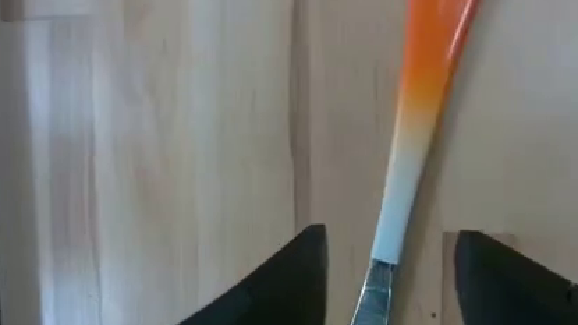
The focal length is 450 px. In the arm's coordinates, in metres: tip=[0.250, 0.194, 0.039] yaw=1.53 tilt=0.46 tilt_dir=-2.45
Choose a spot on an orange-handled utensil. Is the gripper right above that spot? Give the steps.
Orange-handled utensil: pixel (438, 21)
Spot straight below the gripper: (419, 225)
Offset right in the picture ≈ 0.006 m
Offset up in the picture ≈ 0.062 m
Picture right, in the arm's axes = (cos(yaw), sin(yaw)) = (cos(1.53), sin(1.53)) = (0.041, 0.999)
Picture up, in the arm's axes = (-sin(yaw), cos(yaw)) = (-0.999, 0.041)
Move = offset right × picture right + offset up × picture up = 0.006 × (0.041, 0.999) + 0.062 × (-0.999, 0.041) = (-0.062, 0.009) m
Goal = tip + move = (0.250, 0.194) + (-0.062, 0.009) = (0.188, 0.203) m
Length of the move = √((-0.062)² + 0.009²) = 0.063 m
Lined up (within 0.02 m)? 0.063 ≥ 0.02, so no
